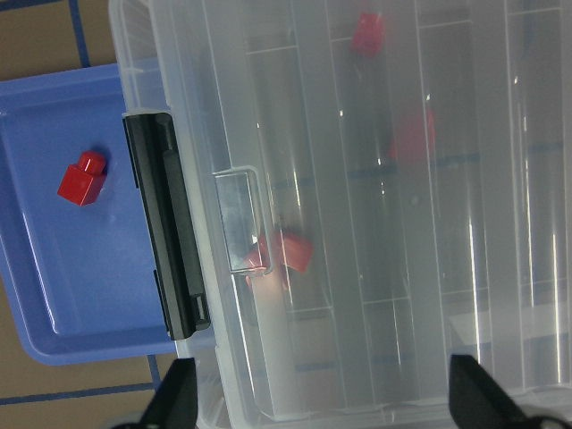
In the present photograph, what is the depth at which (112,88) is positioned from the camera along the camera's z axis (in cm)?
43.5

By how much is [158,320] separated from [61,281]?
0.403 feet

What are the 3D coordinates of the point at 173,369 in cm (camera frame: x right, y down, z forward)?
(-3.8, 5.0, 13.4)

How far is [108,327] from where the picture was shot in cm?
49.6

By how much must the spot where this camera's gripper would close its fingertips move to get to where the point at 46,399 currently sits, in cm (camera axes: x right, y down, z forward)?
(-32.1, 17.8, 36.0)

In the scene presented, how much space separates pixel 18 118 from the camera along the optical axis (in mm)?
448

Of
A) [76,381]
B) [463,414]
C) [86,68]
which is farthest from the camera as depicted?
[76,381]

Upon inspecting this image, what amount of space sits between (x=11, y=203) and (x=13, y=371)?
0.217 meters

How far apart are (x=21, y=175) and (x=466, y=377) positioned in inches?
19.49

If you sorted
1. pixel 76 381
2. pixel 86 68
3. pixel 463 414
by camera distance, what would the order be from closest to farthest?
pixel 463 414 < pixel 86 68 < pixel 76 381

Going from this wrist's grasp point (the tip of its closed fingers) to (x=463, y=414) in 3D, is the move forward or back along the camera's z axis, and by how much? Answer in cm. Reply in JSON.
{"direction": "back", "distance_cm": 2.9}

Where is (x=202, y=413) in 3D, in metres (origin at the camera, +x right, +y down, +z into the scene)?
(-0.052, 0.118, 0.243)

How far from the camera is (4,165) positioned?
45.1cm

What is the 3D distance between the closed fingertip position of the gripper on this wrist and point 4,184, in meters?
0.445

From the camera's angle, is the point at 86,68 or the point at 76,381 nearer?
the point at 86,68

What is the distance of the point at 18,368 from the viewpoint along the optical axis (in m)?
0.510

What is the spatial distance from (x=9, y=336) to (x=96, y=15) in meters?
0.389

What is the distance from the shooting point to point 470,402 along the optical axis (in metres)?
0.127

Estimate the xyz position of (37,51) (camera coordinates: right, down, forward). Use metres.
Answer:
(-0.268, -0.173, 0.438)

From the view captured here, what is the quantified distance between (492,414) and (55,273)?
49.7cm

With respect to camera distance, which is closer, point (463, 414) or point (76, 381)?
point (463, 414)

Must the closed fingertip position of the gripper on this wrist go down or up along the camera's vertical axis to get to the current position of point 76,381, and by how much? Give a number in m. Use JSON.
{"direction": "down", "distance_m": 0.151}

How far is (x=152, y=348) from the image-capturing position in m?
0.483

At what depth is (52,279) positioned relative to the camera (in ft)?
1.594

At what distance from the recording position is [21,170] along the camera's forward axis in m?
0.460

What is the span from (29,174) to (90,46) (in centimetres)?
15.9
